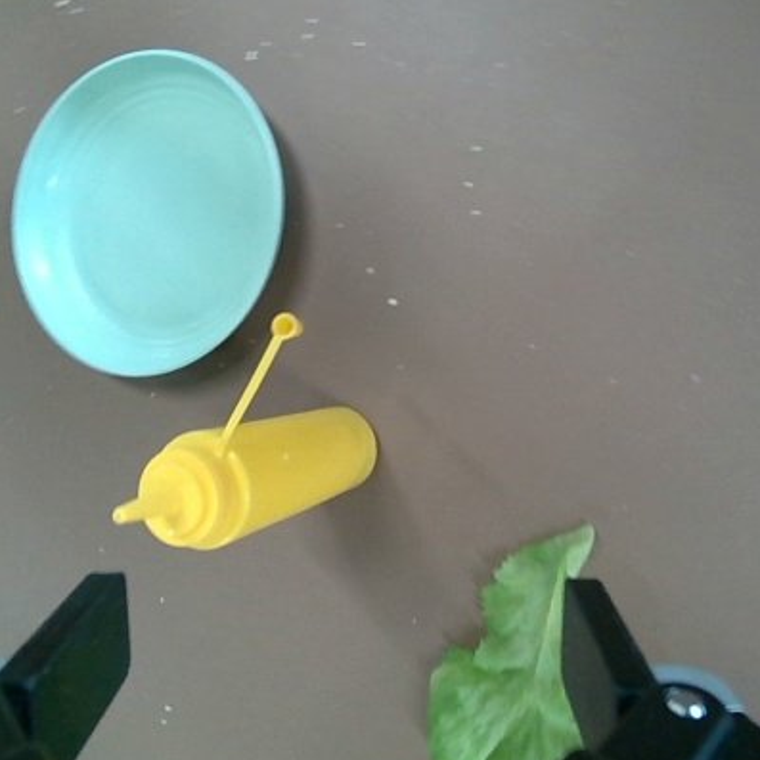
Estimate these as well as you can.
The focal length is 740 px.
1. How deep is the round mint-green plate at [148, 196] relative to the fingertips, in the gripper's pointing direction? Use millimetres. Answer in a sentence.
Ignoring sideways offset, the round mint-green plate at [148, 196] is ahead of the fingertips along the approach axis by 324 mm.
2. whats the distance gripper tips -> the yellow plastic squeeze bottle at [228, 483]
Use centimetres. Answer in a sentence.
The yellow plastic squeeze bottle at [228, 483] lies roughly 13.7 cm from the fingertips.
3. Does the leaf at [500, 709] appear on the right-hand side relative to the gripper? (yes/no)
yes
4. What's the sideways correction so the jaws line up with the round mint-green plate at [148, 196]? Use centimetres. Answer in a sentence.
The lateral offset of the round mint-green plate at [148, 196] from the gripper fingertips is 14.8 cm to the left.
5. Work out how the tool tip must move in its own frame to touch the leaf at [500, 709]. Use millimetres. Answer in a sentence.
Using the gripper's own axes, the move from the fingertips to the leaf at [500, 709] is 63 mm to the right, 161 mm down and 195 mm forward.
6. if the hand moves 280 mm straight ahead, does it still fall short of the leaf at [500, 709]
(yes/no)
no
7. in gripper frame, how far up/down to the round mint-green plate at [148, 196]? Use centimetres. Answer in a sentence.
The gripper's vertical error to the round mint-green plate at [148, 196], expressed in its own frame, is 10.5 cm up.
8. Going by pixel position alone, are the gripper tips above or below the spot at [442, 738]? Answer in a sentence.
In the picture, the gripper tips are above the spot at [442, 738].
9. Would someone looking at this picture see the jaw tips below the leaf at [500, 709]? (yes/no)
No.
